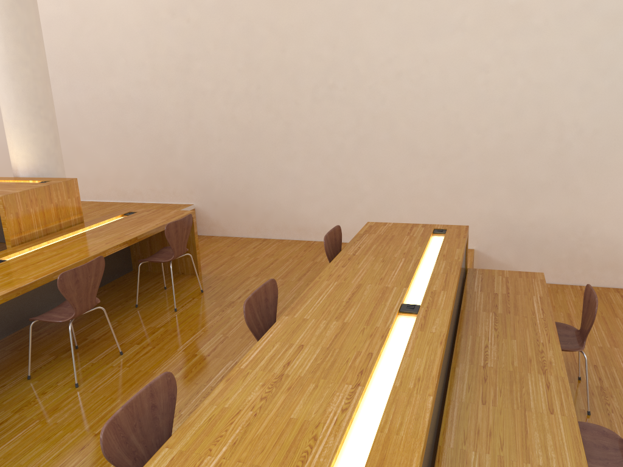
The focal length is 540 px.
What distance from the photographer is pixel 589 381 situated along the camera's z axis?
3.55 metres

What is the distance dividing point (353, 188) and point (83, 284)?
3141mm

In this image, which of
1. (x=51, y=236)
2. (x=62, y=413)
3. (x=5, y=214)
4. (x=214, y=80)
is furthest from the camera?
(x=214, y=80)

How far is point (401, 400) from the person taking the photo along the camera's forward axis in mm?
1821

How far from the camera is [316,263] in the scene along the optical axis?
5180 mm

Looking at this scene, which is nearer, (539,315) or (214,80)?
(539,315)

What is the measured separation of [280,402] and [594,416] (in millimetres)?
2281

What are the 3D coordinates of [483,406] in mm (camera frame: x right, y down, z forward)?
(735, 737, 2298)

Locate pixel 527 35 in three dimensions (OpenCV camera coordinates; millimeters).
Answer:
(1906, -1750, 4769)

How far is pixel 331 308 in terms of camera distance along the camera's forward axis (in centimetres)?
260

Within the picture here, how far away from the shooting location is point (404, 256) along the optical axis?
3319 mm

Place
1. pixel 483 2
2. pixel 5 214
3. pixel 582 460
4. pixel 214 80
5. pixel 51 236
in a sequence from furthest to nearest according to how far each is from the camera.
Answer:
pixel 214 80 → pixel 483 2 → pixel 51 236 → pixel 5 214 → pixel 582 460

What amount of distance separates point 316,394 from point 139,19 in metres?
5.33

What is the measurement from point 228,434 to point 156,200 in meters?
5.15

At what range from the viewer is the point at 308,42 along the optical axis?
5.40 m

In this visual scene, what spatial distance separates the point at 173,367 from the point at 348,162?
119 inches

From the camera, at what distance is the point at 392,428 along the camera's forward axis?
168 cm

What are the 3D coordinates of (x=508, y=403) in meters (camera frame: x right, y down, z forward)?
(0.84, 0.73, 2.31)

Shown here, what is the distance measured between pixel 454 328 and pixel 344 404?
1.41m

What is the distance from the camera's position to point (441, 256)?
3288mm

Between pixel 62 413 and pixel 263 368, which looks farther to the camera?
pixel 62 413

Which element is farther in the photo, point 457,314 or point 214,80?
point 214,80

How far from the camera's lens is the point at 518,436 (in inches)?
82.6
